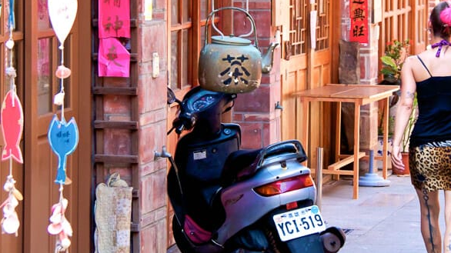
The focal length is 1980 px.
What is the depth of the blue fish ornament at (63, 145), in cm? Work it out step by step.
Edges: (63, 118), (63, 184)
True span ≈ 28.1 cm
Span in pixels = 184 - 118 = 66 px
Depth = focal length × true span / span in pixels = 1980 × 28.1 / 66 = 843.0 cm
